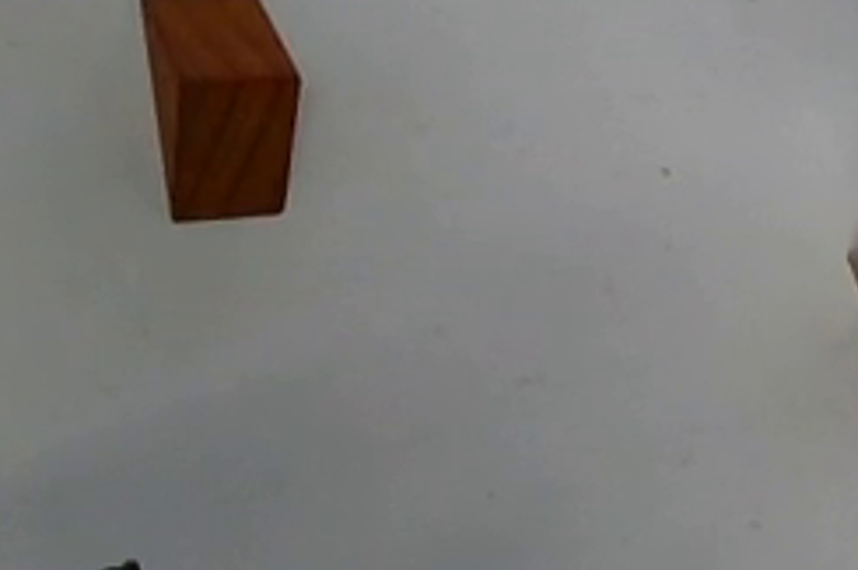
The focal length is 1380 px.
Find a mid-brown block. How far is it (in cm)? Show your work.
Pixel: (229, 89)
Opposite edges: (159, 108), (298, 89)
Span in pixels = sqrt((298 - 159)^2 + (108 - 89)^2) = 140 px
Actual span: about 3.3 cm
Depth = focal length * actual span / span in pixels = 1380 * 3.3 / 140 = 32.5 cm
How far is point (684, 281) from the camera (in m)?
0.416
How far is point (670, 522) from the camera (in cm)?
41.5
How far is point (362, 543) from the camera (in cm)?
36.9
